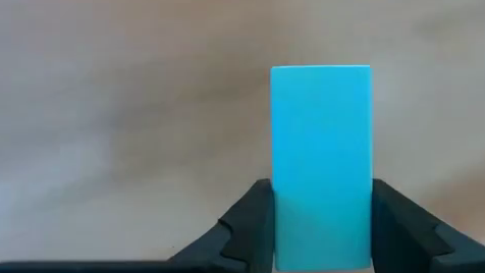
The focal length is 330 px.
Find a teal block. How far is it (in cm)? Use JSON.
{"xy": [321, 162], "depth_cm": 9.1}
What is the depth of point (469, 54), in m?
0.142
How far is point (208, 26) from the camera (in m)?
0.123
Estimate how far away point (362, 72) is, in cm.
9.3
